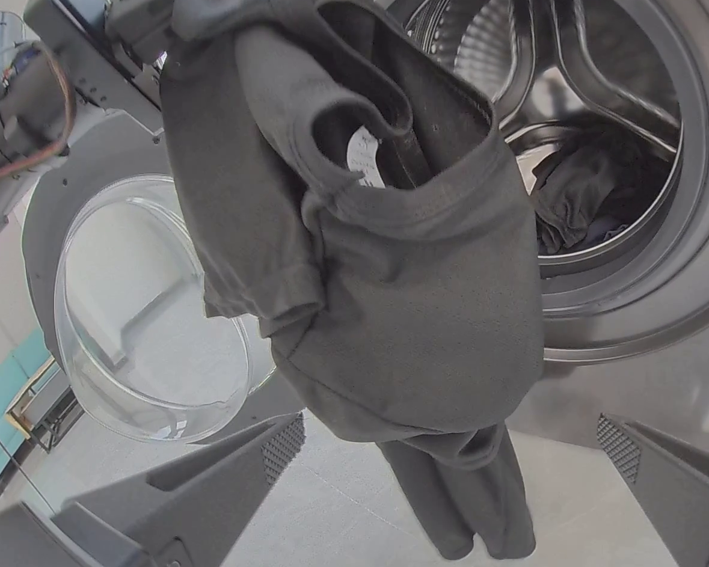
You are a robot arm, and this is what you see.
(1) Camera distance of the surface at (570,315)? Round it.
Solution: Looks like 25 centimetres.
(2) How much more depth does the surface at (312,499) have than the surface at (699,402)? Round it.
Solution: That's about 41 centimetres.
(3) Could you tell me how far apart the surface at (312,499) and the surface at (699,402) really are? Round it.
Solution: ~68 centimetres
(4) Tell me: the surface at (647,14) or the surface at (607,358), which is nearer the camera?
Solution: That would be the surface at (647,14).
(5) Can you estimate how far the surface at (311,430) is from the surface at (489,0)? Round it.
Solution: I get 94 centimetres.
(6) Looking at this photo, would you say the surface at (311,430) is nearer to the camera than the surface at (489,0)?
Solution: No.
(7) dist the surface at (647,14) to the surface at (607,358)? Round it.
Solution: Roughly 30 centimetres in a straight line.
